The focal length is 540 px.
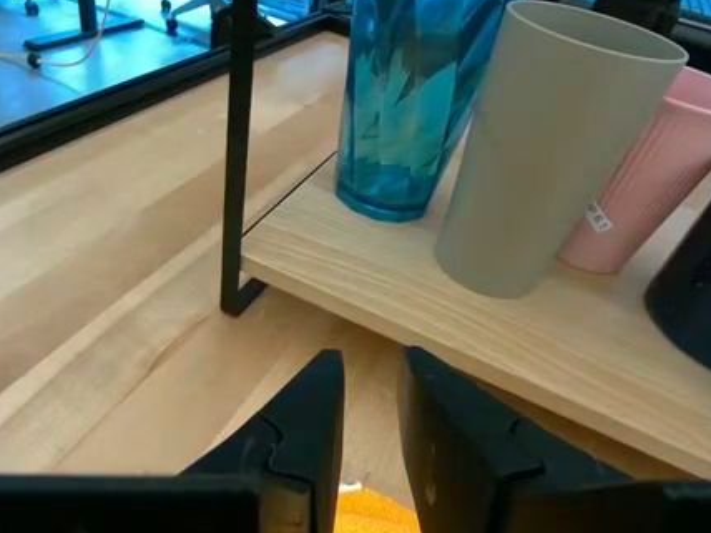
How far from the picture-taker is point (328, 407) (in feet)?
0.254

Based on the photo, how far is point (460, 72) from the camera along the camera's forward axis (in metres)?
0.266

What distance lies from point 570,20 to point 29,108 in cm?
224.4

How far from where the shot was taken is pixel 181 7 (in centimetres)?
305.1

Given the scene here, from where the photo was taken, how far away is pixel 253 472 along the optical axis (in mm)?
59

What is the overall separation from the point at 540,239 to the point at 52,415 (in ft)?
0.783

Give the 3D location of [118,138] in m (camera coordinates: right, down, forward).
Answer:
(-0.185, -0.100, 0.410)

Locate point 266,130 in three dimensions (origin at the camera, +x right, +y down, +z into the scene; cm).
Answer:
(-7.9, -12.0, 47.3)

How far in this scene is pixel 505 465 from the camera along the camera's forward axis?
0.201 ft

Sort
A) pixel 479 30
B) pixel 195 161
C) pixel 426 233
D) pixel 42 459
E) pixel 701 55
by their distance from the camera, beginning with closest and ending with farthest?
1. pixel 42 459
2. pixel 479 30
3. pixel 426 233
4. pixel 195 161
5. pixel 701 55

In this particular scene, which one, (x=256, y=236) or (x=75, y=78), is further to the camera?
(x=75, y=78)

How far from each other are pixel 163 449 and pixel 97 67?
2.604 metres

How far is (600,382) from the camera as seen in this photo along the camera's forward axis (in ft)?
0.832

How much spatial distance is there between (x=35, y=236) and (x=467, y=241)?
24.7 centimetres

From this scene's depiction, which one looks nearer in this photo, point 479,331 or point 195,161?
point 479,331

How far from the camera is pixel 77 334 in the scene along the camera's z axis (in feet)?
0.845

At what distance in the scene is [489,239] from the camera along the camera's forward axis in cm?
27.4

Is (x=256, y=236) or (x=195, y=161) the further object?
(x=195, y=161)

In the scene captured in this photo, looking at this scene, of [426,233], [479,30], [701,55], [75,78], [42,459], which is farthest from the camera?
[75,78]

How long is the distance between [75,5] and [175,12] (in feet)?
1.749

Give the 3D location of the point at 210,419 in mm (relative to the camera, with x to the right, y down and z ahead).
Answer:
(-66, 69, 237)

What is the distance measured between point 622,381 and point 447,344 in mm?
84

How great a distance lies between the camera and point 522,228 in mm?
266
